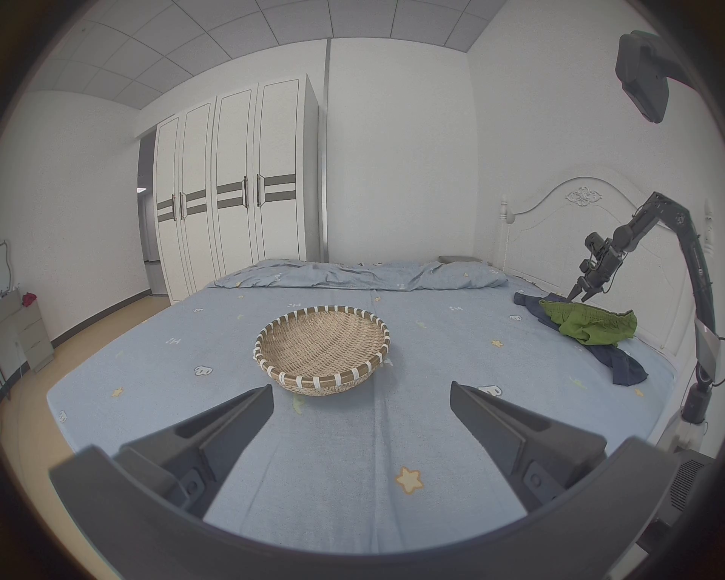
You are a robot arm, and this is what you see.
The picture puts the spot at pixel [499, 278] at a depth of 0.93 metres.
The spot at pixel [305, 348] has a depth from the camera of 0.45 metres.
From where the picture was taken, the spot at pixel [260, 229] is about 1.33 metres away.
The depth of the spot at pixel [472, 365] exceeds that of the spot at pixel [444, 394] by 0.07 metres.
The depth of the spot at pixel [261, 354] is 0.31 metres.
